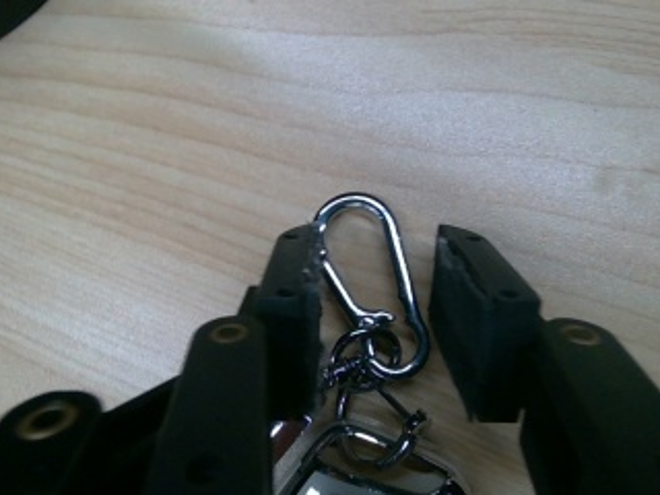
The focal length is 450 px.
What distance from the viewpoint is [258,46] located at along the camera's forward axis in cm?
12.0

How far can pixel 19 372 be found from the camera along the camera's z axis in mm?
121

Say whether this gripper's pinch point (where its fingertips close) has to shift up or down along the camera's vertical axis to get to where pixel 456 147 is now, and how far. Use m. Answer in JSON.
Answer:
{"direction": "up", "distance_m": 0.034}

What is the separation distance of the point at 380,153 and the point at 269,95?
34mm

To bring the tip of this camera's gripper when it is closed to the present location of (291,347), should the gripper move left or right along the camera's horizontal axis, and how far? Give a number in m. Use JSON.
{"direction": "left", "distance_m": 0.018}

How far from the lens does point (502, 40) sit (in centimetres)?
11.2

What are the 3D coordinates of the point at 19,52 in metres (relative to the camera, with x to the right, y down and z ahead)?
(-0.089, -0.056, 0.129)

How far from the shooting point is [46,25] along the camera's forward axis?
0.423ft

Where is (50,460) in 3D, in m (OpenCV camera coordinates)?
(-0.032, 0.025, 0.052)

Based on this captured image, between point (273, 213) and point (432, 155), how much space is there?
0.043 meters

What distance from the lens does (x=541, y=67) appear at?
111mm

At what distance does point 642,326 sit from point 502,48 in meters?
0.076

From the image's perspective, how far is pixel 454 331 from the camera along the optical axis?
82 millimetres

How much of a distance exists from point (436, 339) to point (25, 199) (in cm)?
11.6

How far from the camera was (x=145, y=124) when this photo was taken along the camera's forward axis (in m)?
0.123

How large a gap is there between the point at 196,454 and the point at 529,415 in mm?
50

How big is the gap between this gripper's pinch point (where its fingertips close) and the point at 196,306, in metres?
0.047

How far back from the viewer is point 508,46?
11.2 cm

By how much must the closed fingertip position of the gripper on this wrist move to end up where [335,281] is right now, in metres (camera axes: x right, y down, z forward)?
(-0.010, 0.000, -0.002)

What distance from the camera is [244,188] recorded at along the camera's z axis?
0.118 metres

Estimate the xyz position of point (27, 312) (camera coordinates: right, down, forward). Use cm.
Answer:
(-8.2, 1.8, 12.3)

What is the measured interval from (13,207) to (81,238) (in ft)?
0.075
